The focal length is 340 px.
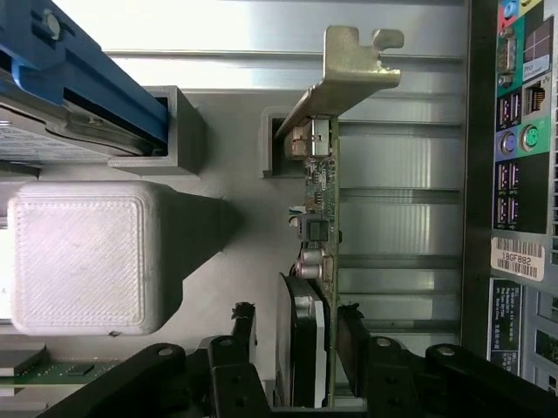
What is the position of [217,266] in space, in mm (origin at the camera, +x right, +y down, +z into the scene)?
(-36, 31, 202)

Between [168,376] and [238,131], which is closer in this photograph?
[168,376]

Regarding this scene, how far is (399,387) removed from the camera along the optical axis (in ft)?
0.267

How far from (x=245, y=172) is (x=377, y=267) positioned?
0.098 m

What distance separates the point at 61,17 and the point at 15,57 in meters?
0.021

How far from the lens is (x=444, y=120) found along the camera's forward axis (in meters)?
0.205

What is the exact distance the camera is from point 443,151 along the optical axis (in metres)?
0.205

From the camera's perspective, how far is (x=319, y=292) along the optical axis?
0.438ft

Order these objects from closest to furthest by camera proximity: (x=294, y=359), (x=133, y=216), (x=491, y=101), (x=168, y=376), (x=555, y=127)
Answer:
(x=133, y=216), (x=168, y=376), (x=294, y=359), (x=555, y=127), (x=491, y=101)

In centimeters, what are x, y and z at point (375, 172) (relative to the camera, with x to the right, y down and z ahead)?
(5.8, -2.4, 20.6)

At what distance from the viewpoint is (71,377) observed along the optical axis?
182 mm

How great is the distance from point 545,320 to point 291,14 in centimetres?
22.0

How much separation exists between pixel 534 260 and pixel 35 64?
0.655ft

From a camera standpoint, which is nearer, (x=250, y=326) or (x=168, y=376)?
(x=168, y=376)

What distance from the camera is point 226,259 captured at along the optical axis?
202mm

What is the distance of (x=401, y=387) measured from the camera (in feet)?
0.266

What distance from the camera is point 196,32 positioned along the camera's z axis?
203 millimetres

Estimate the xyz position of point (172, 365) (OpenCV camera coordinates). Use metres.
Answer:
(-0.030, 0.042, 0.095)

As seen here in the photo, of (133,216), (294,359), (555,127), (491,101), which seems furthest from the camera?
(491,101)

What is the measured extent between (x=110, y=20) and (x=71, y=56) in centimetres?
14.8

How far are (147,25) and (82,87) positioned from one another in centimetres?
13.8

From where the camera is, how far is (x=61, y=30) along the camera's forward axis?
0.080 metres

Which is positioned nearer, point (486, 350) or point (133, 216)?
point (133, 216)
